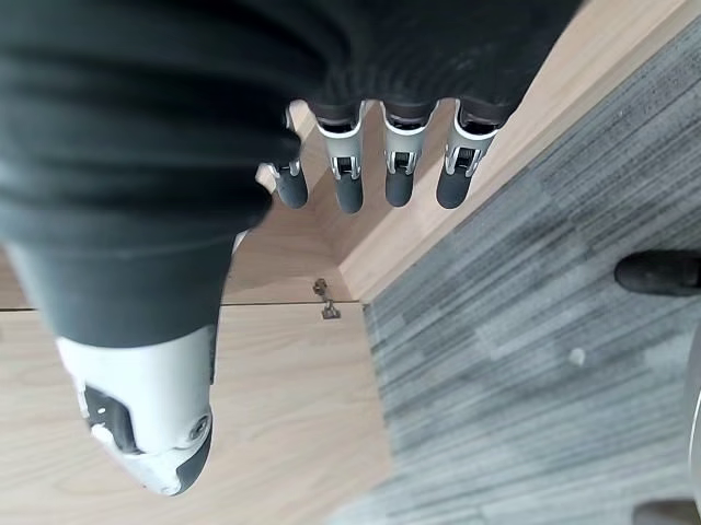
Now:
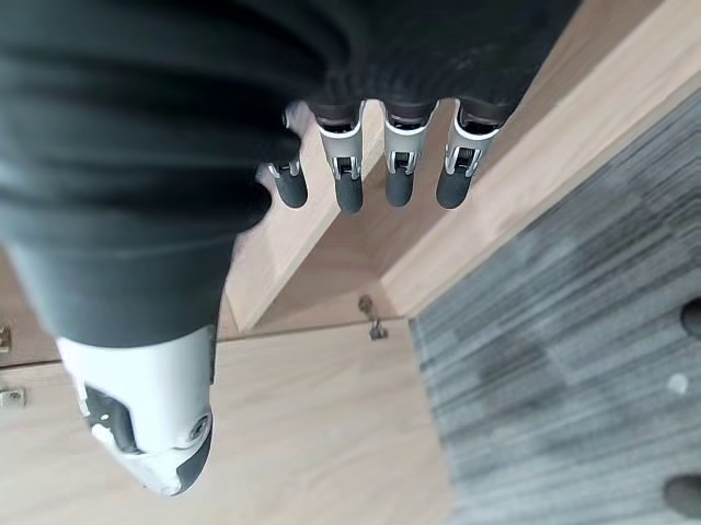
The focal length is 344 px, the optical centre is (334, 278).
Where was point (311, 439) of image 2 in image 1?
[259, 399]
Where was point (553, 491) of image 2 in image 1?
[479, 456]
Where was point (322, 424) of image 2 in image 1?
[271, 388]
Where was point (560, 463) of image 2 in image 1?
[484, 430]
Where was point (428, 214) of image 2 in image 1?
[379, 209]
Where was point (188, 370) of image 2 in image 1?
on the gripper
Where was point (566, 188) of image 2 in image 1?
[490, 187]
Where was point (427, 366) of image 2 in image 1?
[379, 348]
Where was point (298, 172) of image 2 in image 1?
on the gripper
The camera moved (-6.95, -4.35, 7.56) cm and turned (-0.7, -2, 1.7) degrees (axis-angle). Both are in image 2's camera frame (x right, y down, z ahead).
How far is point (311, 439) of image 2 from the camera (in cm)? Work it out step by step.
Same point in image 1: (259, 399)
Lens distortion: small
Without the rotation = (259, 399) rotated by (0.7, 2, -1.7) degrees = (275, 395)
Parallax in y = 395 − 439 = -44 px
Pixels from centre = 395 − 278 = 117 px
Depth = (focal length × move down − pixels from centre × move ahead) / parallax = (344 × (-4.35) − 117 × 7.56) / (-44) = (-1496.4 − 884.52) / (-44) = -2380.92 / (-44) = 54.1 cm
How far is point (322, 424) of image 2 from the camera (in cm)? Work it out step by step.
Same point in image 1: (271, 388)
Lens distortion: small
Without the rotation = (271, 388) rotated by (0.7, 2, -1.7) degrees = (287, 384)
Parallax in y = 384 − 424 = -40 px
Pixels from centre = 384 − 278 = 106 px
Depth = (focal length × move down − pixels from centre × move ahead) / parallax = (344 × (-4.35) − 106 × 7.56) / (-40) = (-1496.4 − 801.36) / (-40) = -2297.76 / (-40) = 57.4 cm
